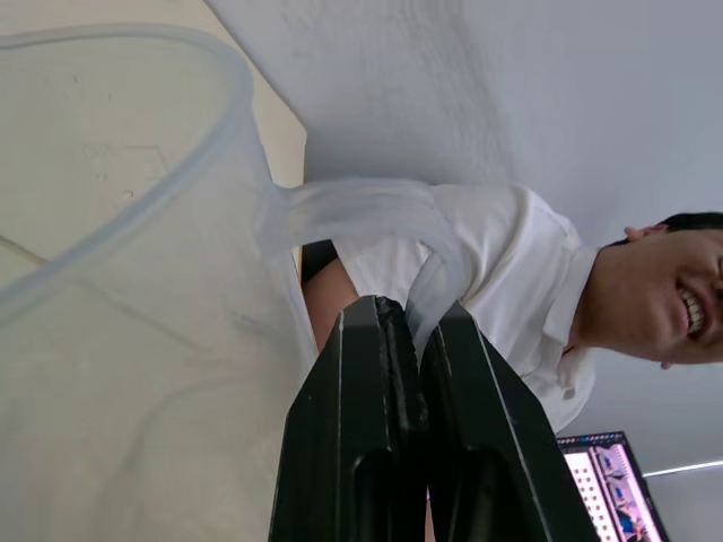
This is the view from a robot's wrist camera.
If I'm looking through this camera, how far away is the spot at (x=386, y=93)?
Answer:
63.8 centimeters
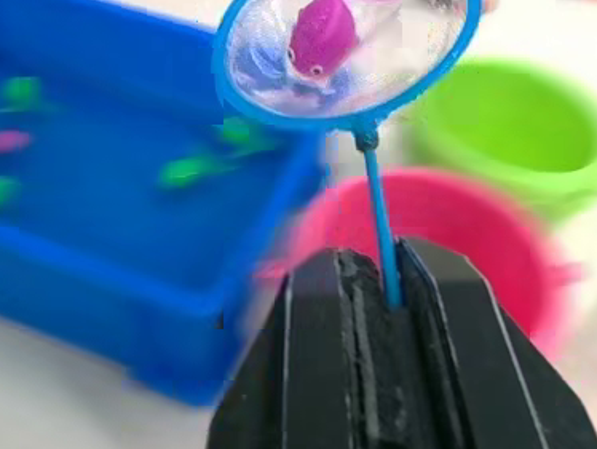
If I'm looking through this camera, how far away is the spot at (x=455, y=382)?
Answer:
6.2 centimeters
